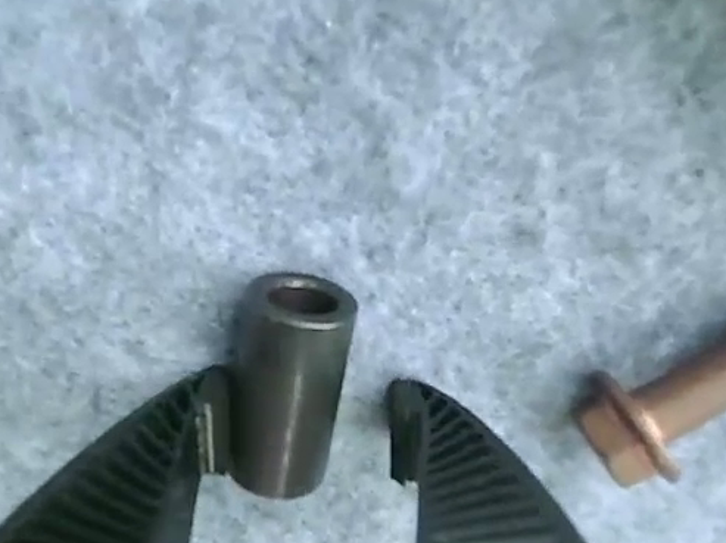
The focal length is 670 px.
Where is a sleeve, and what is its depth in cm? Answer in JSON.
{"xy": [293, 346], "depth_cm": 11.1}
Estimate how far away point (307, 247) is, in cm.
13.1
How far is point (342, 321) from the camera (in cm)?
11.3
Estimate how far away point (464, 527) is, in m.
0.086
